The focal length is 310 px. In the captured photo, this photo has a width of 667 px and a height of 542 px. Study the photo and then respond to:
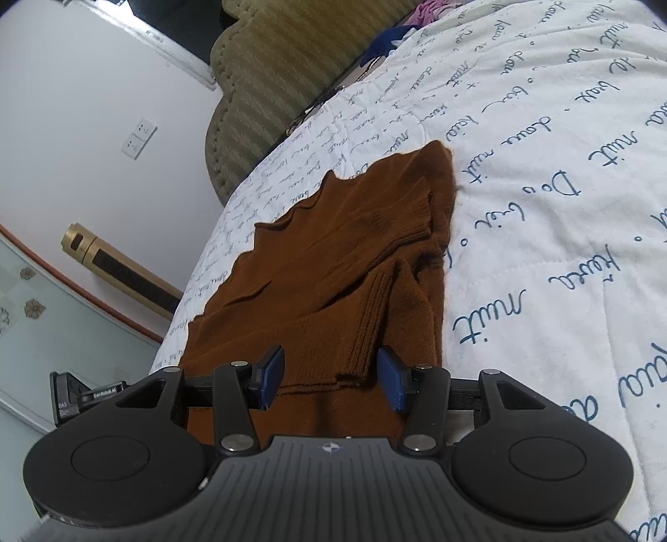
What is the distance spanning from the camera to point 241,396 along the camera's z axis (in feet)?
0.255

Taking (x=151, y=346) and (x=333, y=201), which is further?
(x=151, y=346)

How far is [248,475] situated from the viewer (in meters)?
0.046

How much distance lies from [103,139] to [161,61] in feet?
1.396

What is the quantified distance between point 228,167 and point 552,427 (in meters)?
1.354

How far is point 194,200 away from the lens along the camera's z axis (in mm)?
1248

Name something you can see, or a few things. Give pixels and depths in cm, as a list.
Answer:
- padded olive headboard (284, 63): 112.0 cm

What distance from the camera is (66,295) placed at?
104.8cm

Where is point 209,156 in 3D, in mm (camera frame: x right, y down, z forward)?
(-510, -516, 1174)

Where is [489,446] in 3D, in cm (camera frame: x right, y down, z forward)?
(3.3, 3.5, 5.2)

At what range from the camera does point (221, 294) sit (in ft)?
1.564

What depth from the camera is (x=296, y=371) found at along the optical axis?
0.654 feet

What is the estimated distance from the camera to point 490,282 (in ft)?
0.523

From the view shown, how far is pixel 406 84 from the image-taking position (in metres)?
0.410

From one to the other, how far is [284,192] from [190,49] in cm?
117.2

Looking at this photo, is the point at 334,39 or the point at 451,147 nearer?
the point at 451,147

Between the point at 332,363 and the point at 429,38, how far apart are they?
1.955 ft

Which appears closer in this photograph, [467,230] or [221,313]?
[467,230]
